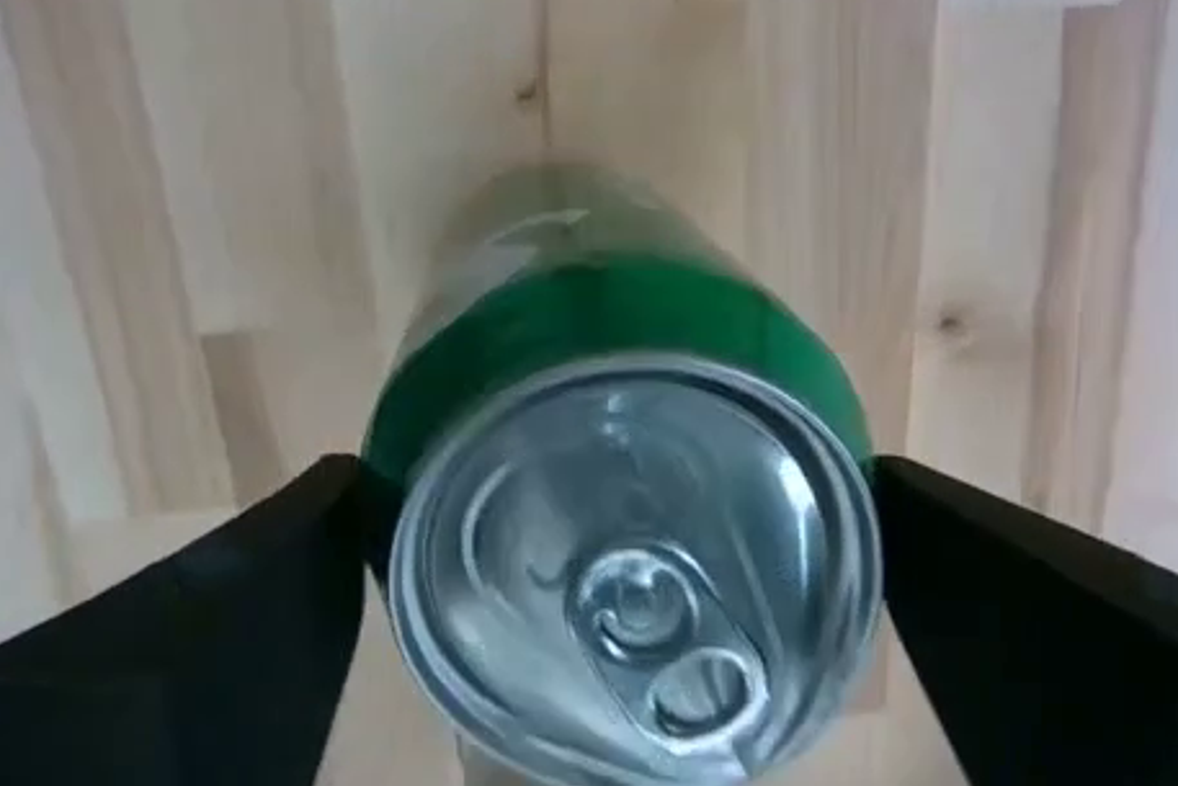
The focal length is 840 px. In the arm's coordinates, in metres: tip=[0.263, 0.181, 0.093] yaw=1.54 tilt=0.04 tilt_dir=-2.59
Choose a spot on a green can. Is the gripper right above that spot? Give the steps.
Green can: pixel (619, 390)
Spot straight below the gripper: (642, 497)
Error right in the image ~ -0.005 m
Error up in the image ~ 0.022 m
Image right, in the arm's axes = (cos(yaw), sin(yaw)) = (cos(1.54), sin(1.54)) = (0.031, 1.000)
Image up, in the arm's axes = (-sin(yaw), cos(yaw)) = (-1.000, 0.031)
Move = error right * image right + error up * image up = -0.005 * (0.031, 1.000) + 0.022 * (-1.000, 0.031) = (-0.022, -0.004) m
Target = tip + move = (0.263, 0.181) + (-0.022, -0.004) = (0.241, 0.177) m
Distance to move = sqrt((-0.022)**2 + (-0.004)**2) = 0.022 m
Lined up (within 0.02 m)? 0.022 >= 0.02, so no
